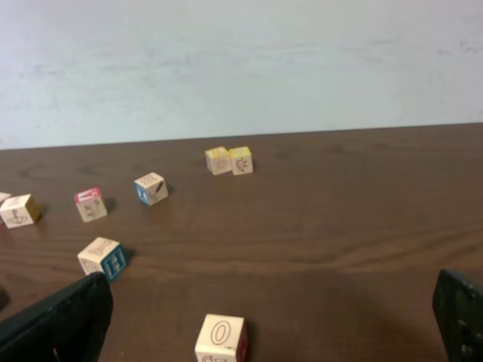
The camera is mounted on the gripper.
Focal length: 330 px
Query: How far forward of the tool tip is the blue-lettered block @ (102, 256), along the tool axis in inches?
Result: about 7 in
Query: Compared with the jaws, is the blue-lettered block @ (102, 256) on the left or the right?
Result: left
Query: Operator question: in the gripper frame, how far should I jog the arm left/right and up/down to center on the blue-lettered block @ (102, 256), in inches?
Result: left: 6 in and down: 5 in
